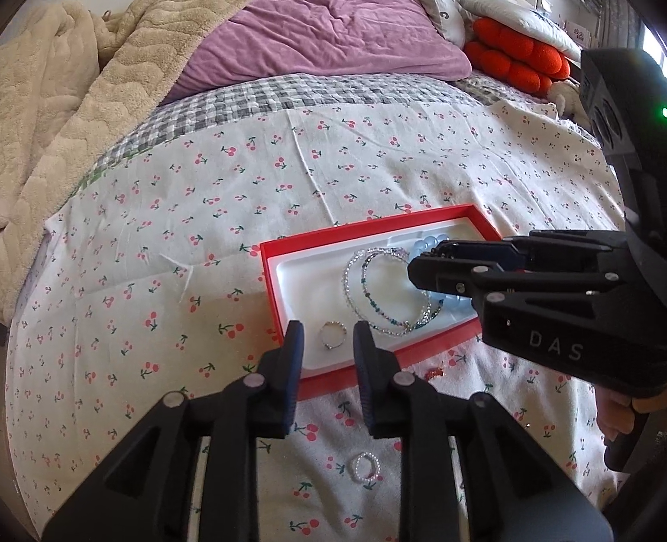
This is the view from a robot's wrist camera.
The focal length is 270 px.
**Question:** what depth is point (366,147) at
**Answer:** 31.3 cm

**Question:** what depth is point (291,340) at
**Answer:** 9.9 cm

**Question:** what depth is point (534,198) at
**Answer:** 28.0 cm

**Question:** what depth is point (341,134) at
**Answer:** 30.6 cm

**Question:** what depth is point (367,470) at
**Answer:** 13.6 cm

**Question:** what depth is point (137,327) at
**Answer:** 17.6 cm

